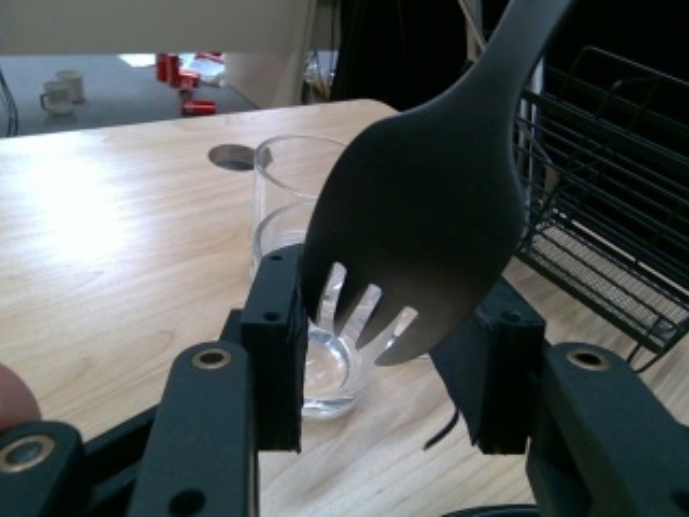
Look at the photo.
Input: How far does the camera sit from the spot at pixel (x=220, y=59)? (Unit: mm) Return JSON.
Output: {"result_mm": 2282}
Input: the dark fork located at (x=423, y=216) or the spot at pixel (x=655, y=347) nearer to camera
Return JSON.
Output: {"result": "dark fork located at (x=423, y=216)"}
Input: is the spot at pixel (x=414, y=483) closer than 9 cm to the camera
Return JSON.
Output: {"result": false}
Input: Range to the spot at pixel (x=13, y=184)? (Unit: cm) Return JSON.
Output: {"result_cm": 32.1}
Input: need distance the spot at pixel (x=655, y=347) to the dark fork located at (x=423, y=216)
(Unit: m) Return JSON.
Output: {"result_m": 0.280}
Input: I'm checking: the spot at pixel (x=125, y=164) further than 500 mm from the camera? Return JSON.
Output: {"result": false}
